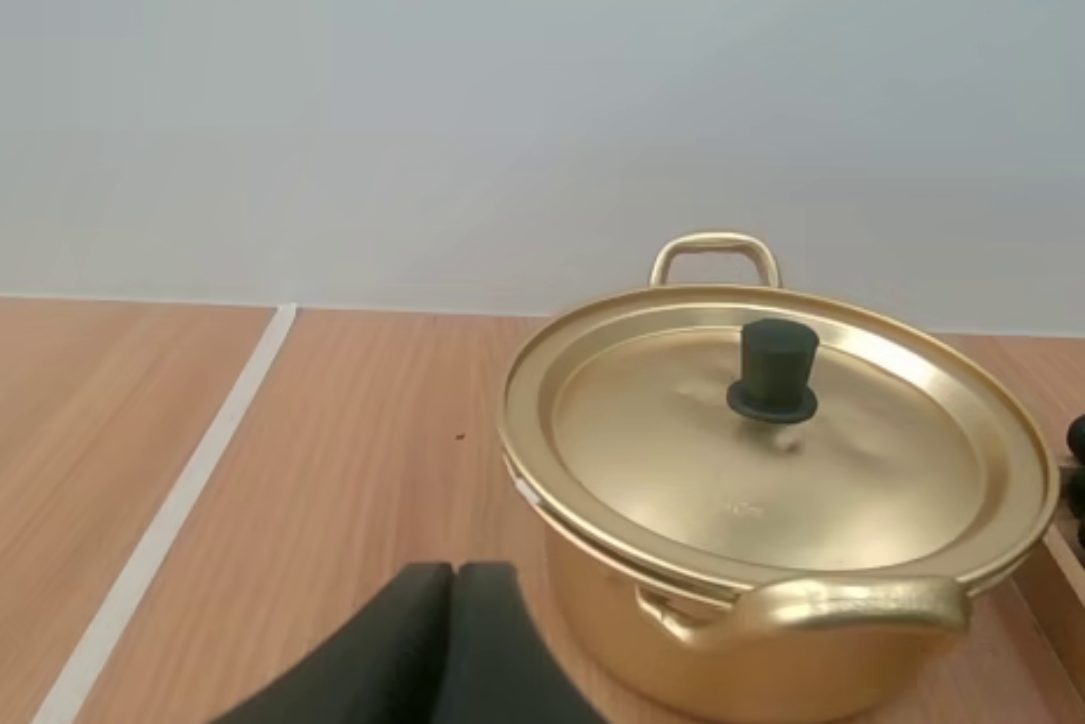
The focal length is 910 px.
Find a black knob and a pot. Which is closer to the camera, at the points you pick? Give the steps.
Black knob: at (776, 368), depth ≈ 27.2 cm
Pot: at (732, 652), depth ≈ 23.1 cm
Compare the depths: 23.1 < 27.2
Closer to the camera: pot
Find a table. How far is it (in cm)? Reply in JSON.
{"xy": [36, 438], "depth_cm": 38.7}
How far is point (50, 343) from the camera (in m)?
0.46
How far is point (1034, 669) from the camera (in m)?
0.30
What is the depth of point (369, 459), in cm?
38.4
